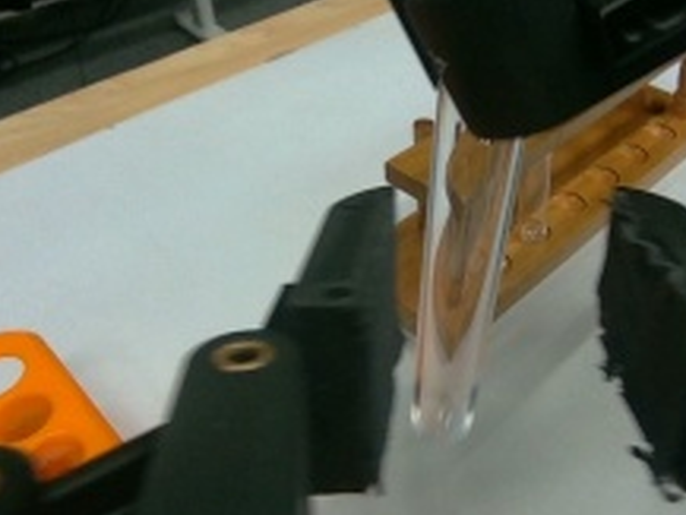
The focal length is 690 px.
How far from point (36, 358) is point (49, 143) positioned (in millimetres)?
265

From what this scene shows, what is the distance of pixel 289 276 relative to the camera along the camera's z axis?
1.099 ft

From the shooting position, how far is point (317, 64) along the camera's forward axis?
19.19 inches

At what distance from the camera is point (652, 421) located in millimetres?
83

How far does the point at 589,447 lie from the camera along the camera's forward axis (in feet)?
0.831

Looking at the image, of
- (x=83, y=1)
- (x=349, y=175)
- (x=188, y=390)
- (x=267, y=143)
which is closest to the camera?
(x=188, y=390)

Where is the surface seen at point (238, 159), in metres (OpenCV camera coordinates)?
(-0.059, -0.058, 0.410)

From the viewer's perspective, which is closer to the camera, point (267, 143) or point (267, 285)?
point (267, 285)

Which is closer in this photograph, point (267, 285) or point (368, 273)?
point (368, 273)

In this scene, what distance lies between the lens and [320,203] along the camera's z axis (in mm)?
373

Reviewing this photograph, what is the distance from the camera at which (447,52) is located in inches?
3.27

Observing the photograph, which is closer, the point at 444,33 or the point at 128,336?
the point at 444,33

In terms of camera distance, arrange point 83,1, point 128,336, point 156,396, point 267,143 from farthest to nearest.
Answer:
point 83,1 → point 267,143 → point 128,336 → point 156,396

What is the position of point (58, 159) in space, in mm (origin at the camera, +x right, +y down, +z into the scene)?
(-163, -58, 424)

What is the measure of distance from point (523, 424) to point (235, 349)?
0.690 ft

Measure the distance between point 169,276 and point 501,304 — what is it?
15.8cm

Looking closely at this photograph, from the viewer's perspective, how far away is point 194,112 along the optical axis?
1.479 feet

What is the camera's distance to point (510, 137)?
0.087 metres

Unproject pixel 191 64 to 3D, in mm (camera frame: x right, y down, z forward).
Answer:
(-114, -149, 543)

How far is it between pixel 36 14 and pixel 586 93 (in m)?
2.339

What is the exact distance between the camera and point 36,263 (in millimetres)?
358

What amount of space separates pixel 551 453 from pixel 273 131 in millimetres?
260

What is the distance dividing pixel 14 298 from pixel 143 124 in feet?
0.481
